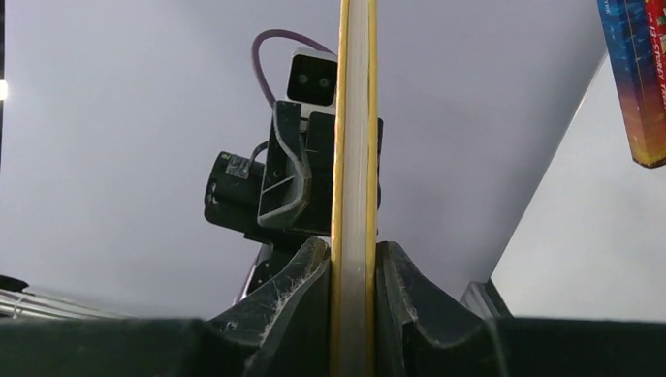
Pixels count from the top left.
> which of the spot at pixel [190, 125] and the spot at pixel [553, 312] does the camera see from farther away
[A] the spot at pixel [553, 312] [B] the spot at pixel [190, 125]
[B]
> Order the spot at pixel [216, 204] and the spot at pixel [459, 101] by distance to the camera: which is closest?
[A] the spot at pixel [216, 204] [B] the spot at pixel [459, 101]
[A]
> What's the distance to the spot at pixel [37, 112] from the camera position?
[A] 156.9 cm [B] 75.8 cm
[B]
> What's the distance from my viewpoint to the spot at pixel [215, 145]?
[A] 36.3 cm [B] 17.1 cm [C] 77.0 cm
[C]
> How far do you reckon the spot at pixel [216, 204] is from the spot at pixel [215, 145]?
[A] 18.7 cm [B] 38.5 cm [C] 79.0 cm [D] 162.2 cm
[B]
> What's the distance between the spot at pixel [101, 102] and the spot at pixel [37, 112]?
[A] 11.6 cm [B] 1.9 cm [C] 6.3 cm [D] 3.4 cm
[A]
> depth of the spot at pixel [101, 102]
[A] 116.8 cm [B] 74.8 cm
[B]
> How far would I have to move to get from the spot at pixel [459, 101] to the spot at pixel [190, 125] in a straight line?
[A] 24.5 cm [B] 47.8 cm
[B]
